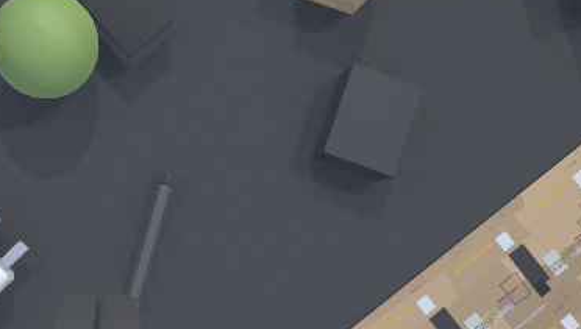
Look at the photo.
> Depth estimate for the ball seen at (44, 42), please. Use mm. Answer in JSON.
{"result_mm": 279}
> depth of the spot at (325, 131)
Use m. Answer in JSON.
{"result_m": 0.356}
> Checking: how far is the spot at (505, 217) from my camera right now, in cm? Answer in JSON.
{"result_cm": 112.6}
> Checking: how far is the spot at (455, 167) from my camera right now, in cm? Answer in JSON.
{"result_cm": 38.5}
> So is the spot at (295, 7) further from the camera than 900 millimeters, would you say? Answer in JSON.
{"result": false}
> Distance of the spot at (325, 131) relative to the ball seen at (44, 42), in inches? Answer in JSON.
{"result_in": 6.4}
